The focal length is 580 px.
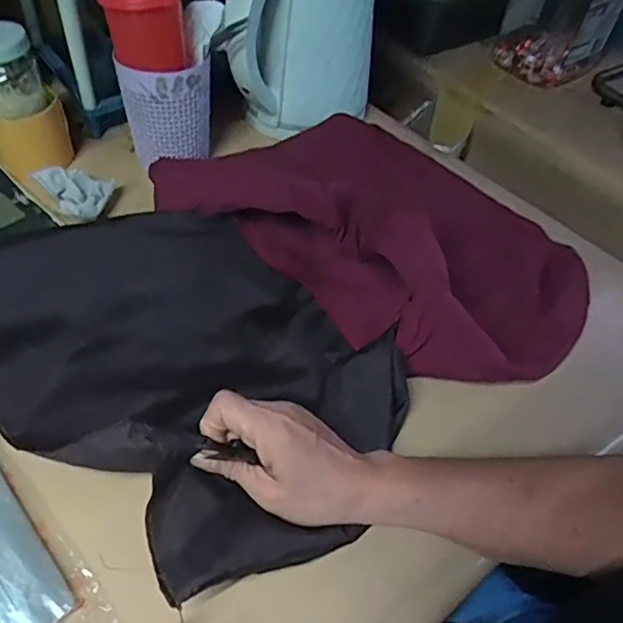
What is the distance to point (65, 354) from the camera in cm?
45.3

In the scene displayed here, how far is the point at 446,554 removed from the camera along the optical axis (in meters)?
0.377

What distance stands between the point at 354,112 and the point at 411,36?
34.3 centimetres

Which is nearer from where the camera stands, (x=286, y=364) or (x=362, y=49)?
(x=286, y=364)

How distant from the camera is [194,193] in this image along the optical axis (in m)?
0.552

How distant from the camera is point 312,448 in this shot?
36.3 centimetres

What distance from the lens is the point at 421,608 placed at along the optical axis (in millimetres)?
360

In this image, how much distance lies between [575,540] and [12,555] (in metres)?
0.349

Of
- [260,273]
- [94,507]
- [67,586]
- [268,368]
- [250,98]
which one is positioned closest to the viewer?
[67,586]

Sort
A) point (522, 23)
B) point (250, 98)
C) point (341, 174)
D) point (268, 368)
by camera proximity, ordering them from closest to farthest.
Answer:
point (268, 368), point (341, 174), point (250, 98), point (522, 23)

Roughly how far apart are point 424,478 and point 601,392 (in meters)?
0.240

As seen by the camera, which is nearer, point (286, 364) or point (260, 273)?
point (286, 364)

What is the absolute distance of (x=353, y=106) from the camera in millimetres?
713

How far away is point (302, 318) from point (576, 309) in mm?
223

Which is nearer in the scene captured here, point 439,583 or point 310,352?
point 439,583

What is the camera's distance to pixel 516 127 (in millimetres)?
813

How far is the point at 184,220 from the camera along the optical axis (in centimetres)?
53.7

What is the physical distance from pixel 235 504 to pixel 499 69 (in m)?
0.792

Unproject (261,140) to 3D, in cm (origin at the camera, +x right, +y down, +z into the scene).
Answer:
(-6.6, -21.7, 75.7)

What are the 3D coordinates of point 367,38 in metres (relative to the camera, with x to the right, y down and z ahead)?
(0.059, -0.303, 0.684)

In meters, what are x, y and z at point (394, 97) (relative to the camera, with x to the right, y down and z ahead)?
(0.126, -0.334, 0.958)

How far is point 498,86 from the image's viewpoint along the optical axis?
899 millimetres

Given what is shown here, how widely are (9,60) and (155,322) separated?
1.041ft
